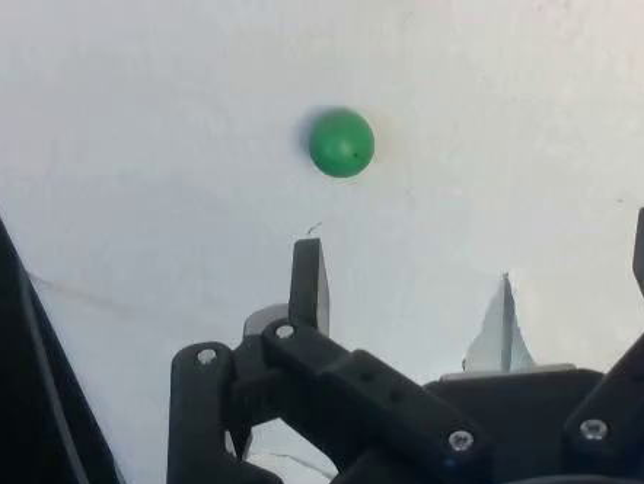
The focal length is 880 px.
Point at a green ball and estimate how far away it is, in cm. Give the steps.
Location: (341, 134)
Endpoints: (341, 108), (341, 177)
Span in pixels = 177 - 108 = 69 px
Real span ~ 4.3 cm
Distance from the camera = focal length * real span / span in pixels = 880 * 4.3 / 69 = 54.8 cm
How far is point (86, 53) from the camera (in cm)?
56.7
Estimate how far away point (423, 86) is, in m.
0.580
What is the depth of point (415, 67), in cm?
57.1
